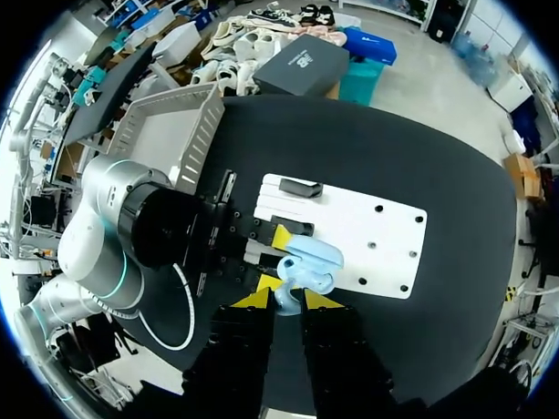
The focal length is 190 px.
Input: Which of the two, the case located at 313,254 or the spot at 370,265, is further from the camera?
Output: the spot at 370,265
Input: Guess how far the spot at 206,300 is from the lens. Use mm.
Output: 329 mm
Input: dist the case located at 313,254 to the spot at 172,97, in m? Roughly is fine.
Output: 0.48 m
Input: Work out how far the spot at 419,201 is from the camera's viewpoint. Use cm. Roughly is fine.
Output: 28 cm
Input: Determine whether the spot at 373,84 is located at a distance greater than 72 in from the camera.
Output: no
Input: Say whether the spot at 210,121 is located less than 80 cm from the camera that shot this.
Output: yes
